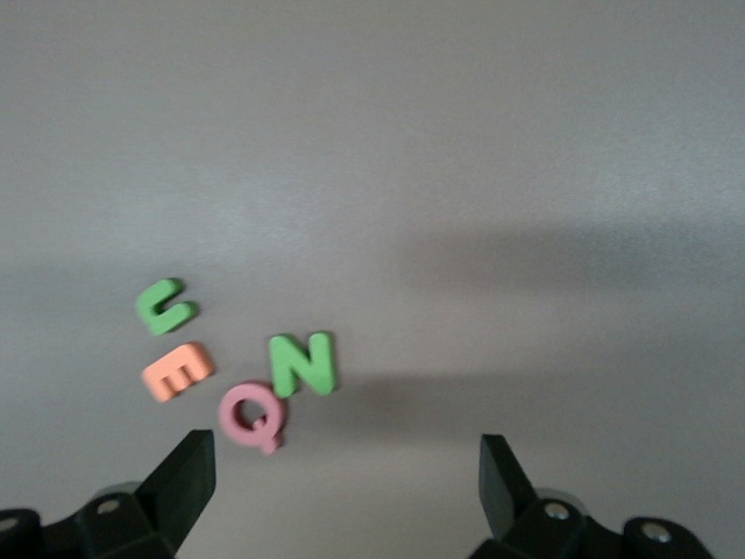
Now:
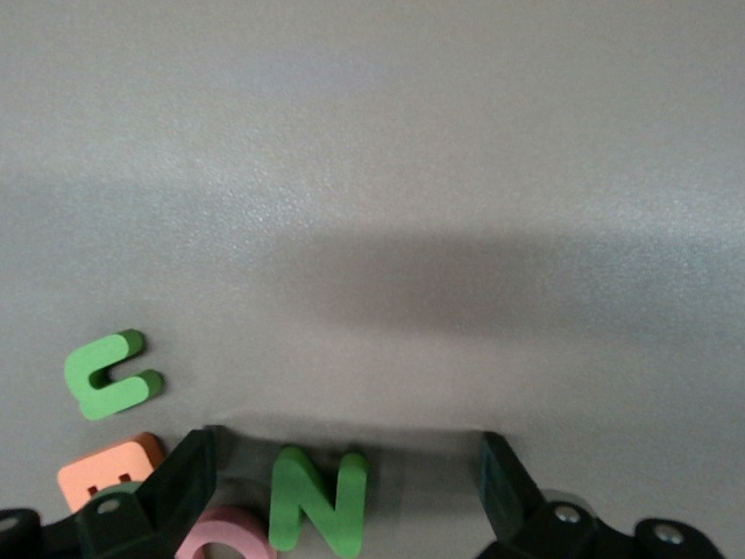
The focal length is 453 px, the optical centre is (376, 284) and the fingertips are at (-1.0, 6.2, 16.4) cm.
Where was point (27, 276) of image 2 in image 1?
[92, 244]
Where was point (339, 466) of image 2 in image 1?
[310, 339]
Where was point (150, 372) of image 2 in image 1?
[188, 302]
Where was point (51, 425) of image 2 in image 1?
[131, 342]
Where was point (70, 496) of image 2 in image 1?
[150, 384]
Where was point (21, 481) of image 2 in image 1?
[117, 381]
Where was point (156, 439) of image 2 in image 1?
[199, 344]
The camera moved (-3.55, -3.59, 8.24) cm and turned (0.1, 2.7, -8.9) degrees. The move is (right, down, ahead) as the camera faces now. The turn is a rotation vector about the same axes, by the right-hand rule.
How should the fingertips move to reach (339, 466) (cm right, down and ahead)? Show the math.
Match in image 1: (310, 339)
Lens distortion: small
Corrected for the turn = (310, 339) rotated by (-0.1, -2.7, 8.9) degrees = (280, 328)
Shift in y = 328 − 466 = -138 px
Pixels from centre = 328 − 284 = 44 px
Depth = (focal length × move down − pixels from centre × move ahead) ÷ shift = (453 × (-3.59) − 44 × 8.24) ÷ (-138) = (-1626.27 − 362.56) ÷ (-138) = -1988.83 ÷ (-138) = 14.4 cm
Right of the camera = (x − centre x) × depth ÷ focal length = (339 − 376) × 14.4 ÷ 453 = -1.2 cm
Down from the camera = (y − centre y) × depth ÷ focal length = (466 − 284) × 14.4 ÷ 453 = 5.8 cm
Offset = (right, down, depth) − fingertips = (-1.2, 5.8, 14.4) − (-1.0, 6.2, 16.4) = (-0.2, -0.4, -2.0) cm
Between the fingers? yes
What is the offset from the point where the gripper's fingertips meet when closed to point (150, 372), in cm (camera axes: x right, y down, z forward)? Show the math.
Match in image 1: (188, 302)
Lens distortion: small
Corrected for the turn = (188, 302) rotated by (-0.1, -2.7, 8.9) degrees = (162, 272)
Shift in y = 272 − 372 = -100 px
Pixels from centre = 272 − 284 = -12 px
Depth = (focal length × move down − pixels from centre × move ahead) ÷ shift = (453 × (-3.59) − (-12) × 8.24) ÷ (-100) = (-1626.27 − (-98.88)) ÷ (-100) = -1527.39 ÷ (-100) = 15.3 cm
Right of the camera = (x − centre x) × depth ÷ focal length = (150 − 376) × 15.3 ÷ 453 = -7.6 cm
Down from the camera = (y − centre y) × depth ÷ focal length = (372 − 284) × 15.3 ÷ 453 = 3.0 cm
Offset = (right, down, depth) − fingertips = (-7.6, 3.0, 15.3) − (-1.0, 6.2, 16.4) = (-6.6, -3.2, -1.1) cm
Between the fingers? no
